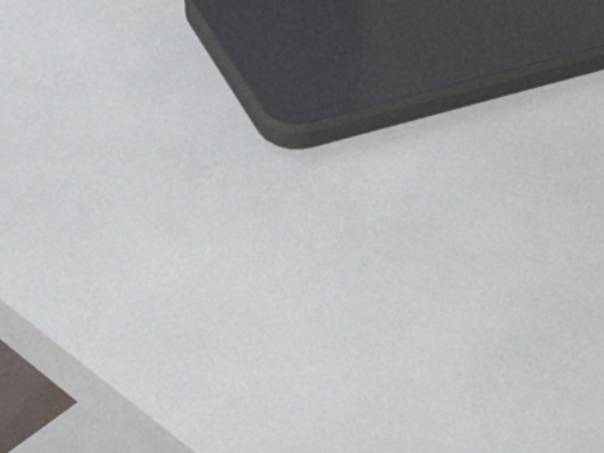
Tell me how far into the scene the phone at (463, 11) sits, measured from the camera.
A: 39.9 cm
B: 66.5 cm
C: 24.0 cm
A: 39.9 cm
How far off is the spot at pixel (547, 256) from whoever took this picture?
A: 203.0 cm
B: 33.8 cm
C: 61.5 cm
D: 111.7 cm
B: 33.8 cm
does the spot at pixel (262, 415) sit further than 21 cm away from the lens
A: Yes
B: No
A: Yes
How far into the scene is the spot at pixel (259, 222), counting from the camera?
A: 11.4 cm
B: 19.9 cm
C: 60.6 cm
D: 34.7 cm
D: 34.7 cm
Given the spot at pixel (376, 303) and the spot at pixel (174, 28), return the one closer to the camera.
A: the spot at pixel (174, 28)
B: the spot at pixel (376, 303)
B: the spot at pixel (376, 303)
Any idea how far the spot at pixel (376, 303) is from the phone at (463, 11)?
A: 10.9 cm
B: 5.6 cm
A: 10.9 cm
